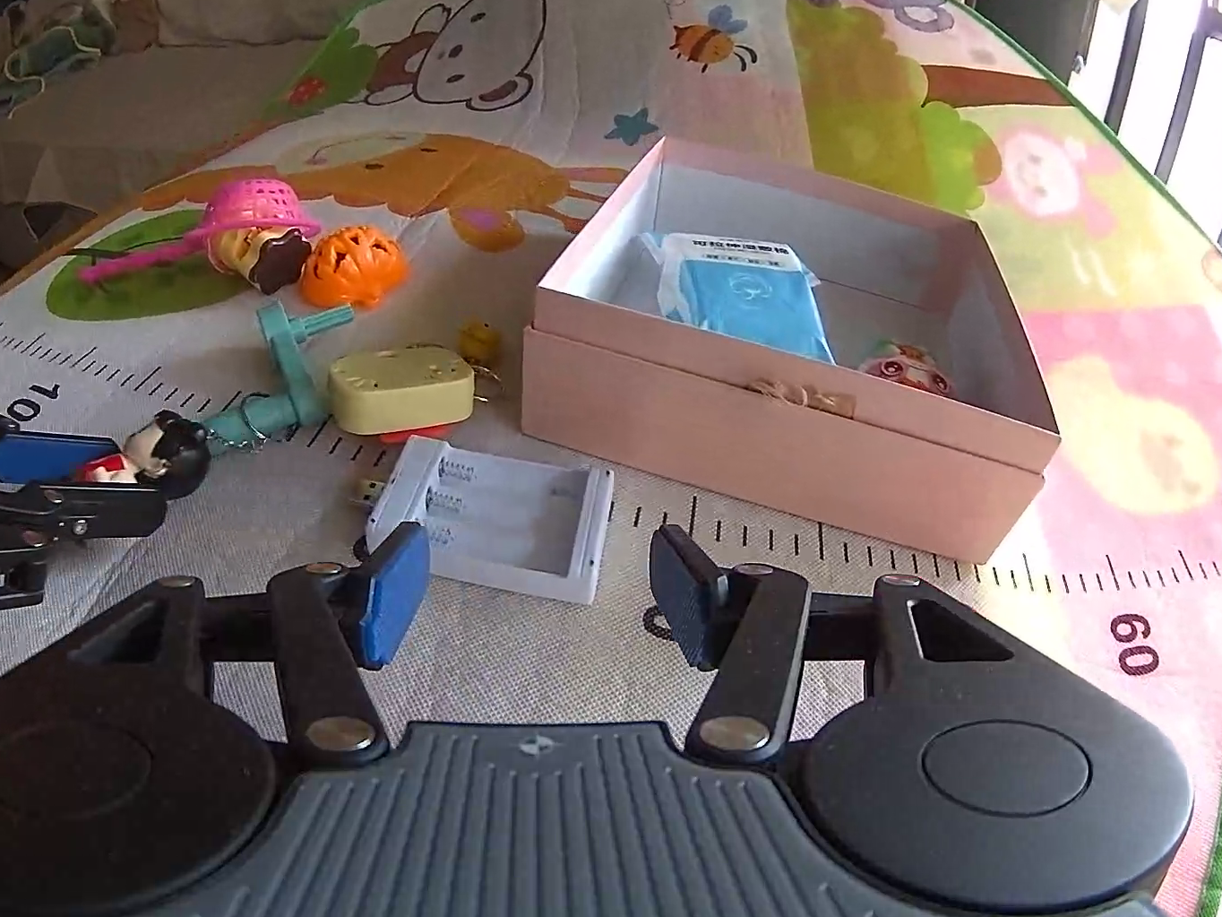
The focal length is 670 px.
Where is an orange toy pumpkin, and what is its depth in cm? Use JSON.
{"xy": [356, 264], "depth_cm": 33.1}
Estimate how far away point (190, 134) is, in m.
0.828
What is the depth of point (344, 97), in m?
0.749
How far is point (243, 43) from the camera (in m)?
1.340
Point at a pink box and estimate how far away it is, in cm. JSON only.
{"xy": [619, 382], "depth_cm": 23.6}
